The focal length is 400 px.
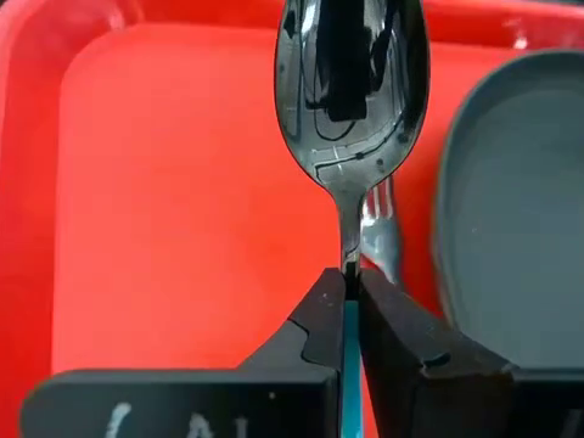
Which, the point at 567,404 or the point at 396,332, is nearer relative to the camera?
the point at 567,404

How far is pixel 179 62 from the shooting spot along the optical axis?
182 millimetres

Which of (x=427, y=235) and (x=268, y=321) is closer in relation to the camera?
(x=268, y=321)

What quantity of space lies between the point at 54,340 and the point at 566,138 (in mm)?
233

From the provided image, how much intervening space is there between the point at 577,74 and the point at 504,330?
133 mm

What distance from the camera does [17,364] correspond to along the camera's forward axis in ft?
0.397

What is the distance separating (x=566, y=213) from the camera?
0.584 ft

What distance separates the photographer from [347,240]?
0.107 metres

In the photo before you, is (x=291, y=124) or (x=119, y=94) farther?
(x=119, y=94)

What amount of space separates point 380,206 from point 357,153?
64 millimetres

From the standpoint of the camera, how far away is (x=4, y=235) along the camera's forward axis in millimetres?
130

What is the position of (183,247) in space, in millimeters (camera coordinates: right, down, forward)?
(-40, 11, 147)

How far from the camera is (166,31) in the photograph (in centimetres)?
18.8

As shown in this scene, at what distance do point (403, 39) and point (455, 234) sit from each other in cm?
9.0

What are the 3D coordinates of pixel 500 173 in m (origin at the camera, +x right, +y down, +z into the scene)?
(0.097, -0.021, 0.178)

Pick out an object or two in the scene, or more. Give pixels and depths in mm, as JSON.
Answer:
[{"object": "spoon", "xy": [349, 85], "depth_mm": 106}]

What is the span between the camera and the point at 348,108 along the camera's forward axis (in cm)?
10.7

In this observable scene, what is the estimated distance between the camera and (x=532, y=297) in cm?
16.0
